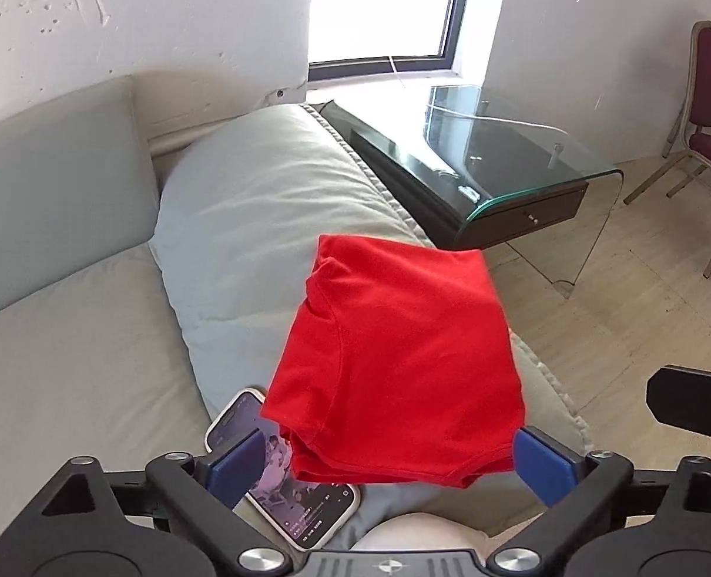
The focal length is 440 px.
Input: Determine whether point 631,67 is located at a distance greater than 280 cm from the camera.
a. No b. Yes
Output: a
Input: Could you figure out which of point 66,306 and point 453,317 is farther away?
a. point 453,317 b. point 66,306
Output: b
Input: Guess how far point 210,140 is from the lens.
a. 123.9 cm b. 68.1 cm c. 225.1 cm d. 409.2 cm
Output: b
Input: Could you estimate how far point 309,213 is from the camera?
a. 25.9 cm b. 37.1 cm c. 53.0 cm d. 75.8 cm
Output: c
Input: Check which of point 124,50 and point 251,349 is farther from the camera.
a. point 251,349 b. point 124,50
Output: b
